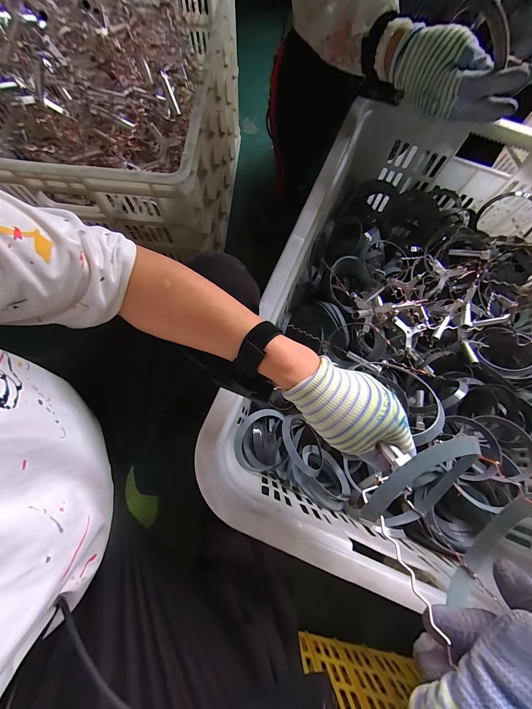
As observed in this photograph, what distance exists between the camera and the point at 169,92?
60.1cm

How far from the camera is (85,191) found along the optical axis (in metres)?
0.493

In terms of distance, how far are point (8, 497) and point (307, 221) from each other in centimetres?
46.5

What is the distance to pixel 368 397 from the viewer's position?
0.815ft

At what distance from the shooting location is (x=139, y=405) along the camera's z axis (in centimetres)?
45.5

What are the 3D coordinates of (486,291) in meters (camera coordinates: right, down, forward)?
(0.494, -0.141, 0.609)

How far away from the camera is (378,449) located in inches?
10.36

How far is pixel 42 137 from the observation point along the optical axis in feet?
1.893

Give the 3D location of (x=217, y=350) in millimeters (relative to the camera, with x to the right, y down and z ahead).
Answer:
(-50, -5, 284)

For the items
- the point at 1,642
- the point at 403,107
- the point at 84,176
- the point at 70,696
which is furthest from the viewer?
the point at 403,107

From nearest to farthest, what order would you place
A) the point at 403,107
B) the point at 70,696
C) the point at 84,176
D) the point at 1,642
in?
the point at 1,642 < the point at 70,696 < the point at 84,176 < the point at 403,107

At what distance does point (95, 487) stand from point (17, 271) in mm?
235

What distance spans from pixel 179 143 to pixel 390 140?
0.438 metres

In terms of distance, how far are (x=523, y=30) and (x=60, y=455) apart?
29.30 inches

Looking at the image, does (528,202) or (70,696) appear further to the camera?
(528,202)

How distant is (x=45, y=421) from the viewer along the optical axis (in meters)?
0.229

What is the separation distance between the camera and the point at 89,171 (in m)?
0.453

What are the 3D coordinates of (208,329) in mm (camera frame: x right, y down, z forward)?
(-57, -25, 267)

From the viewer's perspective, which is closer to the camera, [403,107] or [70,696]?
[70,696]

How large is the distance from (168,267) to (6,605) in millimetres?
279

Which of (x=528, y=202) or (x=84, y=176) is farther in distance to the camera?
(x=528, y=202)

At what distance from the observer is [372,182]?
670 mm

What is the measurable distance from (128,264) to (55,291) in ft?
0.224
